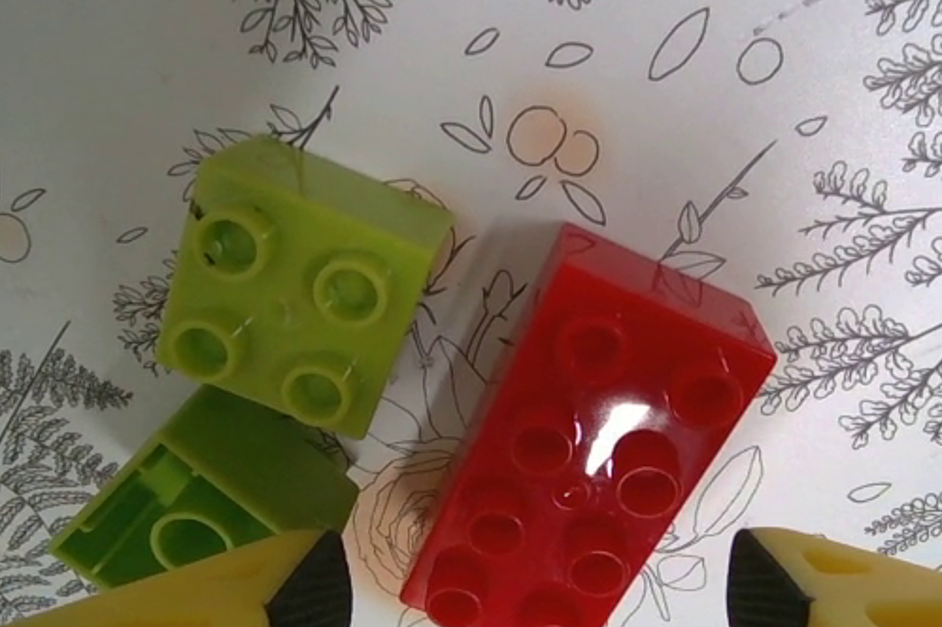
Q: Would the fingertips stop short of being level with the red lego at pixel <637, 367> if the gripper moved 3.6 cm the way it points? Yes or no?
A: no
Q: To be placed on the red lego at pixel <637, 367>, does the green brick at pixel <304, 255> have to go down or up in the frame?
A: down
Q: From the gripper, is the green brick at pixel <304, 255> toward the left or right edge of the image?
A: left
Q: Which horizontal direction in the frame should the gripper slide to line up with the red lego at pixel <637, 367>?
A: right
